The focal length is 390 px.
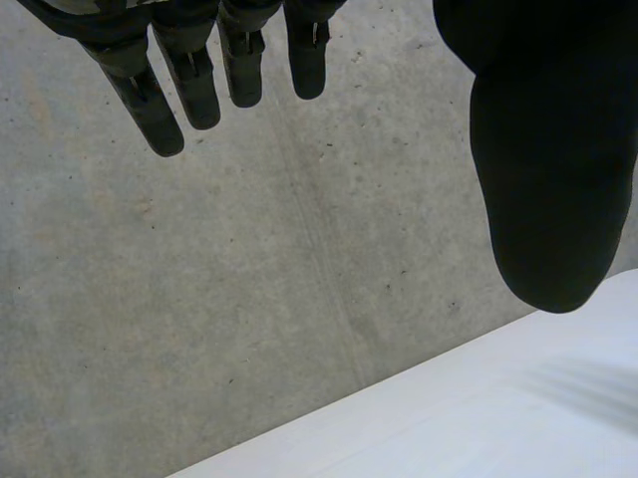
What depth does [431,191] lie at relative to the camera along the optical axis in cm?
73.6

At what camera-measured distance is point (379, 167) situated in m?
0.71

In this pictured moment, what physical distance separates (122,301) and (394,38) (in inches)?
26.26

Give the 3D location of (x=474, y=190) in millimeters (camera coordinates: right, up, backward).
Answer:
(300, 101, -760)

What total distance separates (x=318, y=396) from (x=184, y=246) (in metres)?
0.34

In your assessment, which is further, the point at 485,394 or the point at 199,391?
the point at 199,391

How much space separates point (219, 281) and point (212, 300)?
3.2 centimetres

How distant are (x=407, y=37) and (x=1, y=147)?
2.316 ft

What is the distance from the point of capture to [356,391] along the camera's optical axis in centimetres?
68.1

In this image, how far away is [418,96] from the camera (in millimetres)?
741

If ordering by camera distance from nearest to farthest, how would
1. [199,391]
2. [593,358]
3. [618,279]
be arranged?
[593,358] < [199,391] < [618,279]

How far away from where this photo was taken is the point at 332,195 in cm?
69.0

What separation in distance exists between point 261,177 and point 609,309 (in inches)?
25.07

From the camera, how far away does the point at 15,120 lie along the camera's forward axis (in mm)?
579

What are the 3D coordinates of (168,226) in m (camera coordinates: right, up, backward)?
(-0.241, 0.025, -0.623)

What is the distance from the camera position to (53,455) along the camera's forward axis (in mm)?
569

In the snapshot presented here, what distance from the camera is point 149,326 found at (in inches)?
23.93

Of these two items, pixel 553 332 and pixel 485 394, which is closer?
pixel 485 394

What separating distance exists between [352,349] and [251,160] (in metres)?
0.37

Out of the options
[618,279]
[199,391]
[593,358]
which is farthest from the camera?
[618,279]

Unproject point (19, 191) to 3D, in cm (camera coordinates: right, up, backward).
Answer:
(-44.6, 7.5, -57.6)

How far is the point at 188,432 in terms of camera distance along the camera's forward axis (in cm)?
61.4

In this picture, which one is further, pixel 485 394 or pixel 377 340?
pixel 377 340
